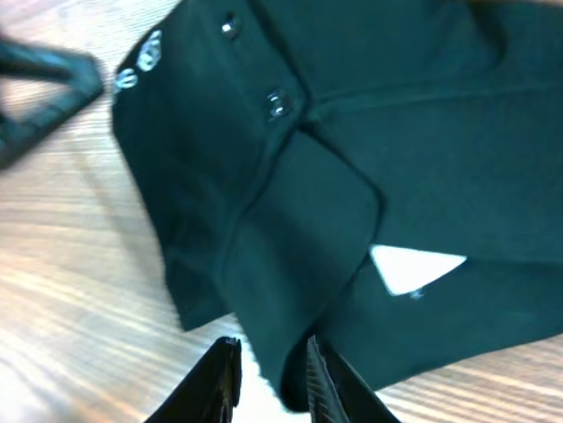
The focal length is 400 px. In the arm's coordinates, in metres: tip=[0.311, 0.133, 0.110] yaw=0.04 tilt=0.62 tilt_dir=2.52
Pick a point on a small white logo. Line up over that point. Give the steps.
Small white logo: pixel (149, 56)
Going straight down, the gripper lands at: (374, 279)
Gap right in the image ≈ -0.125 m
Gap up in the image ≈ 0.111 m
Image right, in the arm's axes = (cos(yaw), sin(yaw)) = (cos(0.04), sin(0.04)) = (0.999, 0.040)
Image up, in the arm's axes = (-sin(yaw), cos(yaw)) = (-0.040, 0.999)
Move = gap right × image right + gap up × image up = -0.125 × (0.999, 0.040) + 0.111 × (-0.040, 0.999) = (-0.129, 0.106) m
New position = tip + move = (0.311, 0.133) + (-0.129, 0.106) = (0.182, 0.239) m
Distance to move = √((-0.129)² + 0.106²) = 0.167 m
Already lined up (within 0.02 m)? 0.167 ≥ 0.02, so no
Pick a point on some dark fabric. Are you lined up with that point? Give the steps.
Dark fabric: pixel (437, 149)
Going straight down, the gripper lands at: (374, 279)
Gap right in the image ≈ 0.025 m
Gap up in the image ≈ 0.055 m
Image right, in the arm's axes = (cos(yaw), sin(yaw)) = (cos(0.04), sin(0.04)) = (0.999, 0.040)
Image up, in the arm's axes = (-sin(yaw), cos(yaw)) = (-0.040, 0.999)
Move = gap right × image right + gap up × image up = 0.025 × (0.999, 0.040) + 0.055 × (-0.040, 0.999) = (0.023, 0.056) m
New position = tip + move = (0.311, 0.133) + (0.023, 0.056) = (0.334, 0.189) m
Distance to move = √(0.023² + 0.056²) = 0.061 m
Lined up (within 0.02 m)? 0.061 ≥ 0.02, so no
